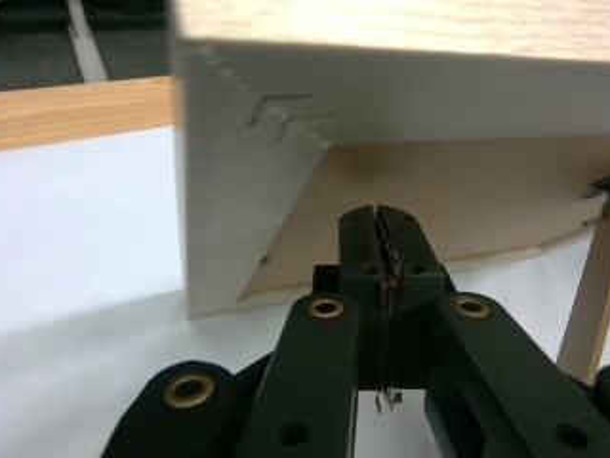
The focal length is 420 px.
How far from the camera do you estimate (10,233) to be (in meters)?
0.24

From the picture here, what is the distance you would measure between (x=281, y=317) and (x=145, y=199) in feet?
0.39

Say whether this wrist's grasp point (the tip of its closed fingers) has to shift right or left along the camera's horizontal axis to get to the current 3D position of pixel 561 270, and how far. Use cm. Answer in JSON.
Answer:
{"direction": "right", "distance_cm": 17.0}

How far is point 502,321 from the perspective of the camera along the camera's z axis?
0.07 metres

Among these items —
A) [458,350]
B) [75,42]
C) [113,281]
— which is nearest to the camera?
[458,350]

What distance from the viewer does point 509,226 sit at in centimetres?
20.5

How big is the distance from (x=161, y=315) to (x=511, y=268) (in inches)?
9.05

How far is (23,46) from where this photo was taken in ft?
4.64

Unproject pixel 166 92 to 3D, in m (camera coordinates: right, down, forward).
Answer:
(-0.123, -0.122, 0.380)

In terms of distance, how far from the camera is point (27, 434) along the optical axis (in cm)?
18.0

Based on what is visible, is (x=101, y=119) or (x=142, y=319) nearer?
(x=142, y=319)

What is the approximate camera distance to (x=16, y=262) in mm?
229

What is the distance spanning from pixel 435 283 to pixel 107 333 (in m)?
0.19

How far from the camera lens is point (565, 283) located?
281 mm

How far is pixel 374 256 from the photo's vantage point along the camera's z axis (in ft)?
0.28

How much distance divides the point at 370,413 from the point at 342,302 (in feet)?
0.51

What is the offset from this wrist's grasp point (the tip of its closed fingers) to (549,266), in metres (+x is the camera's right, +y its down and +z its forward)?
(0.161, 0.020, 0.176)

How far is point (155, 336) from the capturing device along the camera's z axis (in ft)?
0.70

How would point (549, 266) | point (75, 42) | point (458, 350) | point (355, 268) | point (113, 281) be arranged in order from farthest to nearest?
point (75, 42), point (549, 266), point (113, 281), point (355, 268), point (458, 350)

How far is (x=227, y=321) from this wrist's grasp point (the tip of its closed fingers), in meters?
0.13

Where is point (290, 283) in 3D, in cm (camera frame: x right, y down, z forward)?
(-0.7, 3.0, 23.2)

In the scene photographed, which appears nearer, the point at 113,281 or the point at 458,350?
the point at 458,350

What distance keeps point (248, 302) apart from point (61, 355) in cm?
9.0

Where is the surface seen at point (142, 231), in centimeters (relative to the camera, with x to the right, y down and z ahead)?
(-9.7, 0.2, 25.5)

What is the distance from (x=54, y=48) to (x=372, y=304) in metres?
1.71

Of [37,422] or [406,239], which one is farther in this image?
[37,422]

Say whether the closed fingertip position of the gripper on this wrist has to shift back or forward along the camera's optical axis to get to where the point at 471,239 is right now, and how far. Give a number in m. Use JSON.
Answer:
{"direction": "forward", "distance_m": 0.103}
